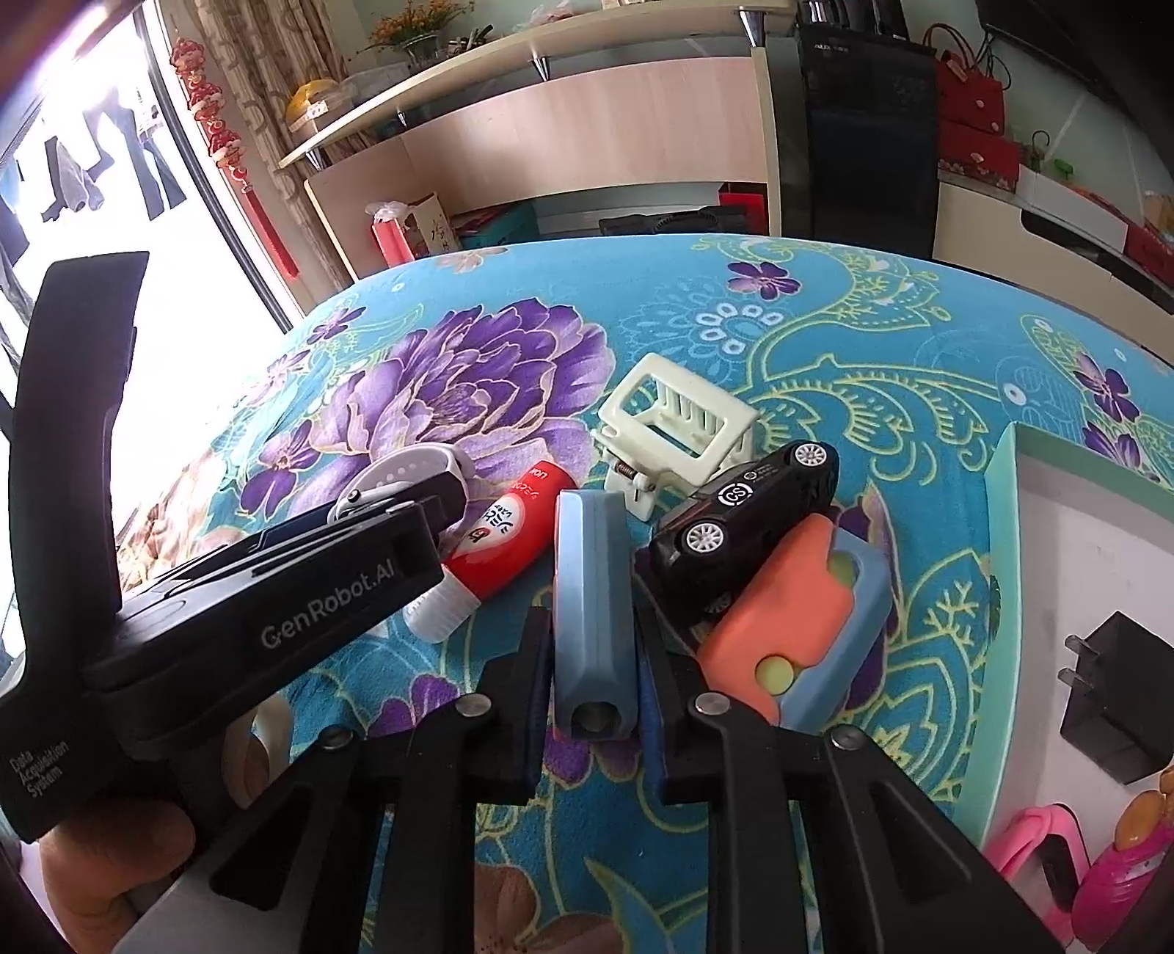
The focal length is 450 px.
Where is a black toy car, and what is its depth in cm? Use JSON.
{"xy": [748, 505], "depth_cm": 11.8}
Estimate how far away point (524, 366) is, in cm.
23.0
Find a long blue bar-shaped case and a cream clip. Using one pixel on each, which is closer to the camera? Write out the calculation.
Long blue bar-shaped case: pixel (591, 609), depth ~ 10.2 cm
Cream clip: pixel (676, 425), depth ~ 16.6 cm
Compare the depths: 10.2 < 16.6
Closer to the camera: long blue bar-shaped case
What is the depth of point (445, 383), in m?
0.24
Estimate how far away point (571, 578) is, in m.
0.11
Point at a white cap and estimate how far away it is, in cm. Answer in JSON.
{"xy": [442, 609], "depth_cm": 13.9}
